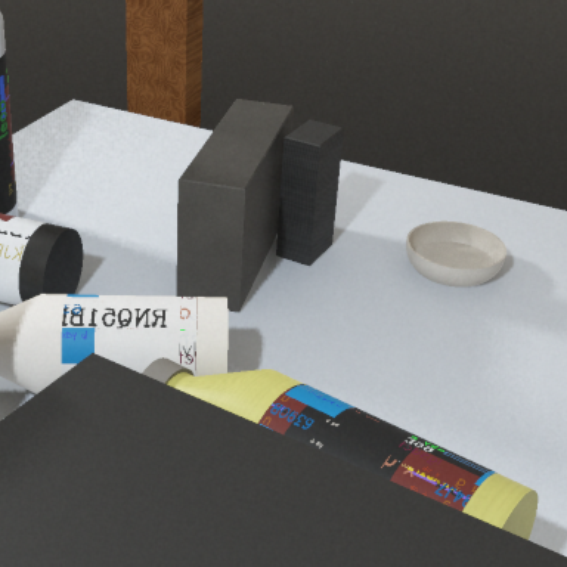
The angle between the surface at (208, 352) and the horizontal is 60 degrees.
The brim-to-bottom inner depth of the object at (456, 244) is 0.012 meters.
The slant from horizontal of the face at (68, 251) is 90 degrees.
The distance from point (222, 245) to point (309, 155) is 0.080 meters.
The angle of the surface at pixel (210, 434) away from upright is 90 degrees.
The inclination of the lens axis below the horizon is 31 degrees.
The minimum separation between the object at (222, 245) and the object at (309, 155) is 0.005 meters.
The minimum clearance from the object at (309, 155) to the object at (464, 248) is 0.046 meters.
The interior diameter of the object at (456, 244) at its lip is 0.058 meters.
